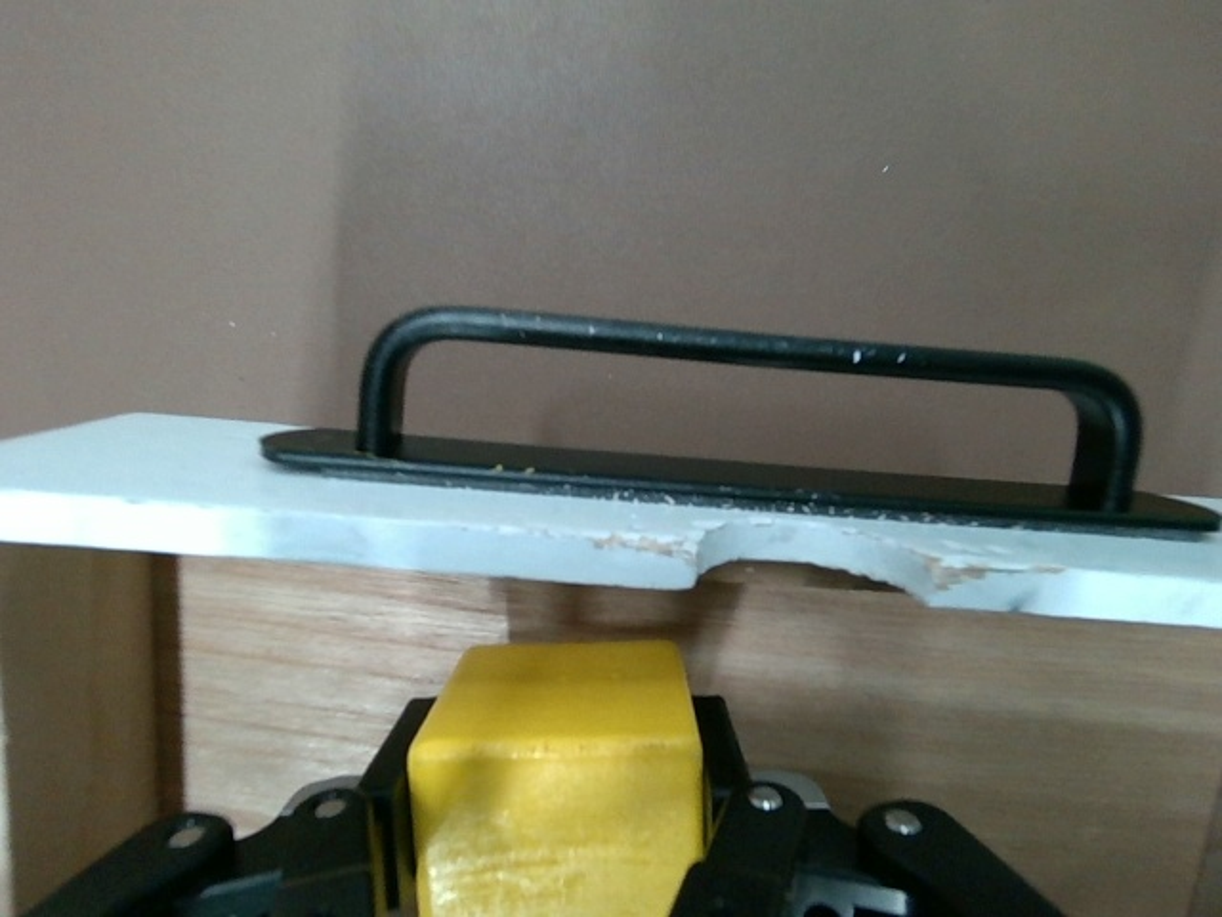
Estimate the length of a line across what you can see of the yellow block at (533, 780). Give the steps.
Actual span: about 4.8 cm
Edge pixels: (411, 783), (701, 778)
Span in the image = sqrt((701 - 411)^2 + (783 - 778)^2) = 290 px
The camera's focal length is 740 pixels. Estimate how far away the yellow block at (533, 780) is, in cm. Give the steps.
Depth = focal length * actual span / span in the image = 740 * 4.8 / 290 = 12.2 cm
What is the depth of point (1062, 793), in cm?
21.5
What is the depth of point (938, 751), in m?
0.211
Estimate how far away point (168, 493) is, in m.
0.125
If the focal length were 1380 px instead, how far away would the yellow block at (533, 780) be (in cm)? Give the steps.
Depth = focal length * actual span / span in the image = 1380 * 4.8 / 290 = 22.8 cm
